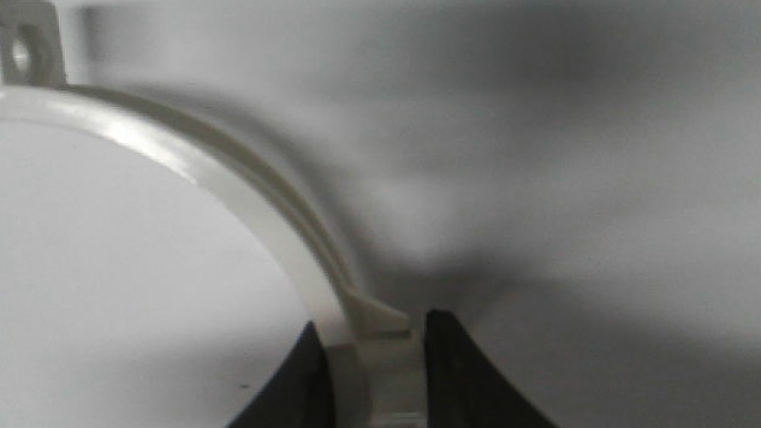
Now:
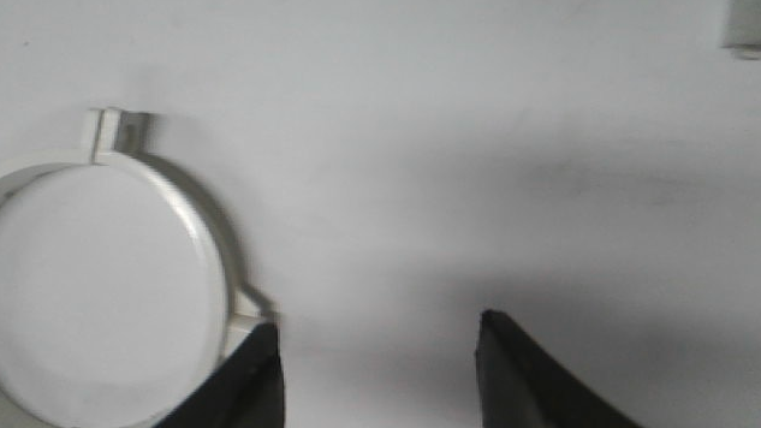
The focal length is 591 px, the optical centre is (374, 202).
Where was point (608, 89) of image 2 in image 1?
out of view
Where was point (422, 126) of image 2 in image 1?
out of view
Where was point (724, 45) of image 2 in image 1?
out of view
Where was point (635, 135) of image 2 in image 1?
out of view
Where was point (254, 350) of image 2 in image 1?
on the gripper
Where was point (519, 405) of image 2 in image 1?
on the gripper
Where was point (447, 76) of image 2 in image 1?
out of view
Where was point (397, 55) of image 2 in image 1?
out of view
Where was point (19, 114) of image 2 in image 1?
out of view
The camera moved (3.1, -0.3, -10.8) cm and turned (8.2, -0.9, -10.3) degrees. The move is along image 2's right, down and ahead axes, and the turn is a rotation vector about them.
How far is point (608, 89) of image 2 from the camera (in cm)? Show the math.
In image 1: out of view, so can't triangulate
Depth ≈ 22.3 cm
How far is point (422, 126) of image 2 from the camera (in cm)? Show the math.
In image 1: out of view, so can't triangulate
Depth ≈ 23.0 cm
